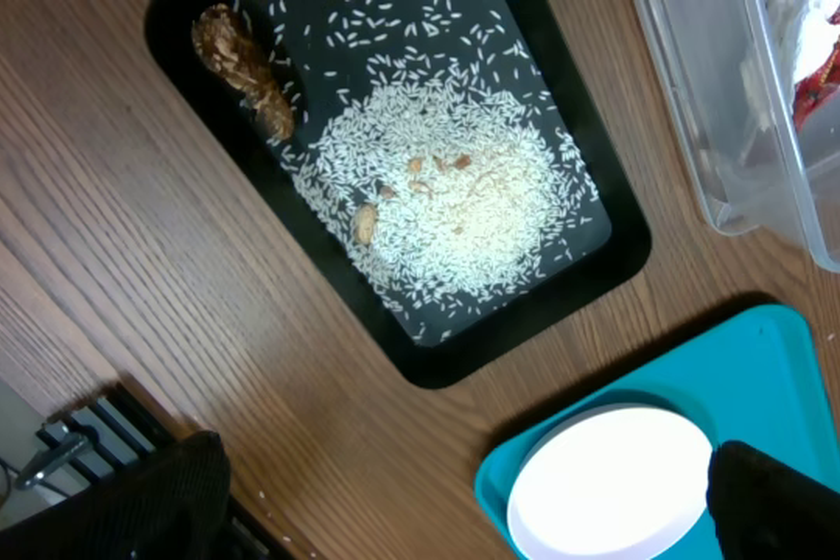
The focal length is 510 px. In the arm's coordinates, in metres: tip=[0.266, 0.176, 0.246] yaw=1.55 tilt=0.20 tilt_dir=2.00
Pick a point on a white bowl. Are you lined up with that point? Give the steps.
White bowl: at (605, 504)
Spot straight below the gripper: (402, 195)
Offset right in the image ≈ 0.172 m
Offset up in the image ≈ -0.287 m
Image right, in the arm's axes = (cos(yaw), sin(yaw)) = (cos(1.55), sin(1.55)) = (0.021, 1.000)
Image up, in the arm's axes = (-sin(yaw), cos(yaw)) = (-1.000, 0.021)
Move = offset right × image right + offset up × image up = 0.172 × (0.021, 1.000) + (-0.287) × (-1.000, 0.021) = (0.291, 0.166) m
New position = tip + move = (0.266, 0.176) + (0.291, 0.166) = (0.557, 0.342) m
Distance to move = √(0.291² + 0.166²) = 0.335 m
Lined up (within 0.02 m)? 0.335 ≥ 0.02, so no
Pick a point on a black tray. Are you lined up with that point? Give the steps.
Black tray: at (436, 366)
Spot straight below the gripper: (402, 195)
Offset right in the image ≈ 0.020 m
Offset up in the image ≈ -0.123 m
Image right, in the arm's axes = (cos(yaw), sin(yaw)) = (cos(1.55), sin(1.55)) = (0.021, 1.000)
Image up, in the arm's axes = (-sin(yaw), cos(yaw)) = (-1.000, 0.021)
Move = offset right × image right + offset up × image up = 0.020 × (0.021, 1.000) + (-0.123) × (-1.000, 0.021) = (0.123, 0.017) m
New position = tip + move = (0.266, 0.176) + (0.123, 0.017) = (0.389, 0.193) m
Distance to move = √(0.123² + 0.017²) = 0.124 m
Lined up (within 0.02 m)? 0.124 ≥ 0.02, so no
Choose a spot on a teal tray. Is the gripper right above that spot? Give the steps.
Teal tray: at (738, 380)
Spot straight below the gripper: (402, 195)
Offset right in the image ≈ 0.280 m
Offset up in the image ≈ -0.167 m
Image right, in the arm's axes = (cos(yaw), sin(yaw)) = (cos(1.55), sin(1.55)) = (0.021, 1.000)
Image up, in the arm's axes = (-sin(yaw), cos(yaw)) = (-1.000, 0.021)
Move = offset right × image right + offset up × image up = 0.280 × (0.021, 1.000) + (-0.167) × (-1.000, 0.021) = (0.173, 0.276) m
New position = tip + move = (0.266, 0.176) + (0.173, 0.276) = (0.439, 0.452) m
Distance to move = √(0.173² + 0.276²) = 0.326 m
Lined up (within 0.02 m)? 0.326 ≥ 0.02, so no
